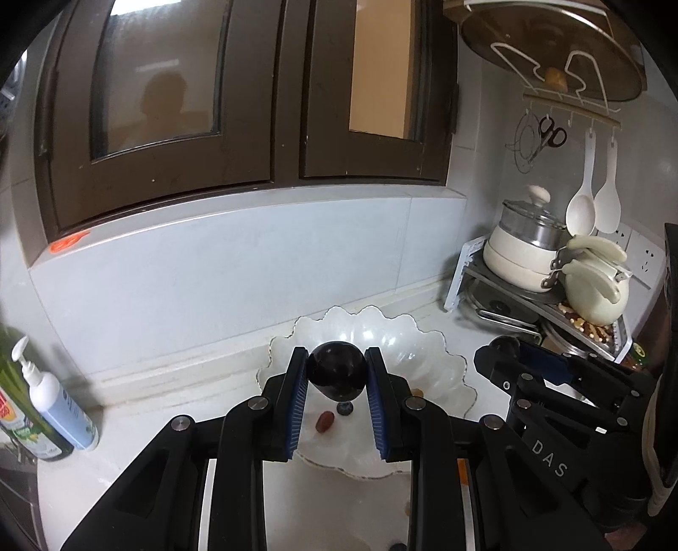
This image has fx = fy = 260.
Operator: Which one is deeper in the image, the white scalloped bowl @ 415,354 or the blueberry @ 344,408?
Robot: The white scalloped bowl
